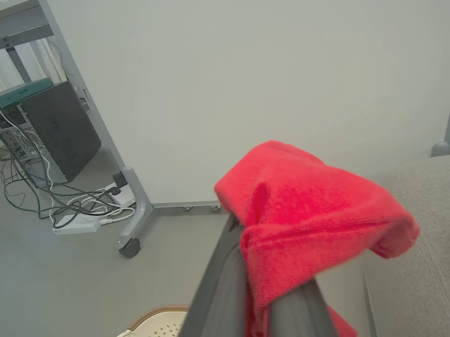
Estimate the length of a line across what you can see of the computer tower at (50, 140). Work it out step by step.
Actual size ≈ 47.1 cm
Opposite edges: (28, 97), (71, 180)
Size in pixels = √((71 − 28)² + (180 − 97)²) = 93 px
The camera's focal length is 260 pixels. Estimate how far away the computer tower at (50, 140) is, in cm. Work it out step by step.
Distance from the camera = focal length × actual size ÷ size in pixels = 260 × 47.1 ÷ 93 = 131.7 cm
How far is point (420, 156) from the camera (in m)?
0.72
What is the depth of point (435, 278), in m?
0.28
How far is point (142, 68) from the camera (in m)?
0.69
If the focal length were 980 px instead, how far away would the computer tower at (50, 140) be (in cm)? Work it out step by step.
Distance from the camera = focal length × actual size ÷ size in pixels = 980 × 47.1 ÷ 93 = 496.3 cm
